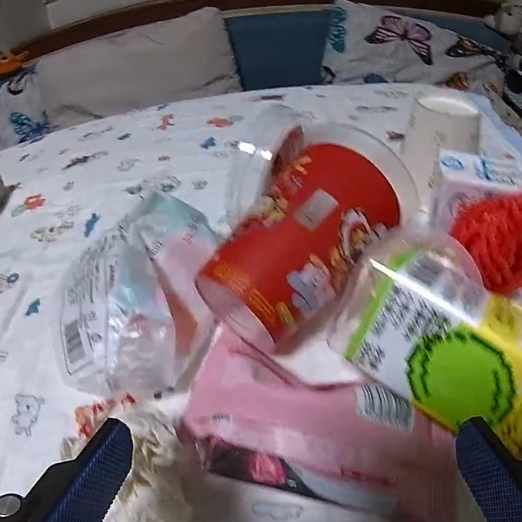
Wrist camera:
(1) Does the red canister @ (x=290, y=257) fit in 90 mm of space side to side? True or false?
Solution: true
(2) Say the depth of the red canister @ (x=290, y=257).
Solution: It's 187 mm away.
